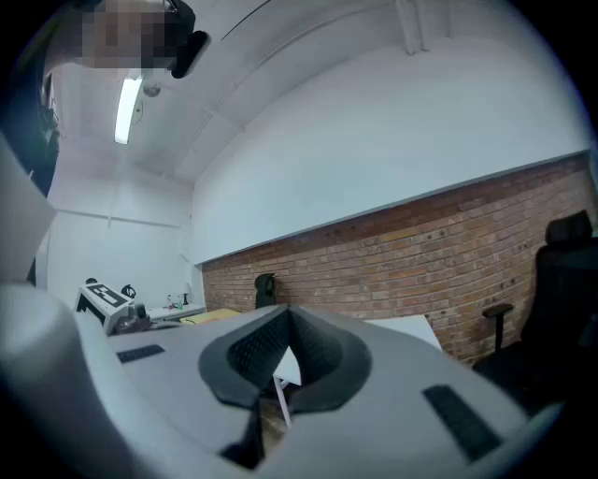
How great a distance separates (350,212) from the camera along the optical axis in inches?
30.76

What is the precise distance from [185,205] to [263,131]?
1968mm

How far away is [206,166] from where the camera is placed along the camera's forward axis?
2024 mm

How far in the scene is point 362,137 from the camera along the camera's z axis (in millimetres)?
764

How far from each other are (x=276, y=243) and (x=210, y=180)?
1.61 m

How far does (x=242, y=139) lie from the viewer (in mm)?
1519

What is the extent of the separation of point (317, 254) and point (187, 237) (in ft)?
7.62

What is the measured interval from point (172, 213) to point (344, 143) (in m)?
2.70

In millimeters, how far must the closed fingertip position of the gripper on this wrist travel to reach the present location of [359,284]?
871

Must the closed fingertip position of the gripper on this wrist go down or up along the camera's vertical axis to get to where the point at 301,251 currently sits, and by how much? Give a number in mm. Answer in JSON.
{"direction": "down", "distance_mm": 49}

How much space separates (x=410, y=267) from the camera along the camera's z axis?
684 millimetres

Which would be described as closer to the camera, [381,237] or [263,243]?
[381,237]

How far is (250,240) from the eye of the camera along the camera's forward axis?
122.3 cm

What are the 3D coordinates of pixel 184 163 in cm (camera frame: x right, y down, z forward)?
(-187.8, -124.6, 181.9)

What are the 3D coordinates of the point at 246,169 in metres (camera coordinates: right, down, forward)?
(-0.548, -0.730, 1.378)

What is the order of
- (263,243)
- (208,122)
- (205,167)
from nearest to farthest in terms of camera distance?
(263,243) < (208,122) < (205,167)

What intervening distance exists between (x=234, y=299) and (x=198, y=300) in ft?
3.19

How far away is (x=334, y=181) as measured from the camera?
0.85 metres

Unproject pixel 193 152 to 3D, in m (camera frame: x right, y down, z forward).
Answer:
(-1.598, -1.314, 1.698)

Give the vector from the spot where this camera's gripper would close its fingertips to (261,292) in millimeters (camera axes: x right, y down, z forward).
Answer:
(-293, 394, 1000)

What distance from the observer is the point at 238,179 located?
1.44 meters

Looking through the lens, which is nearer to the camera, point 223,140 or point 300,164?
point 300,164

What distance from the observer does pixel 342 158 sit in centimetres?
82.9

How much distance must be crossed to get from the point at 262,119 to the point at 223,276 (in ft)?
6.59

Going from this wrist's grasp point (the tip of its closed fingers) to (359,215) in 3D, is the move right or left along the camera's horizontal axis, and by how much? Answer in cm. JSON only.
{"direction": "right", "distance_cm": 37.7}

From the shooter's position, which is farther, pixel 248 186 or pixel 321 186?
pixel 248 186

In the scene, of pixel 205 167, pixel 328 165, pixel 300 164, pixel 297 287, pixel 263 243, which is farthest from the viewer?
pixel 205 167
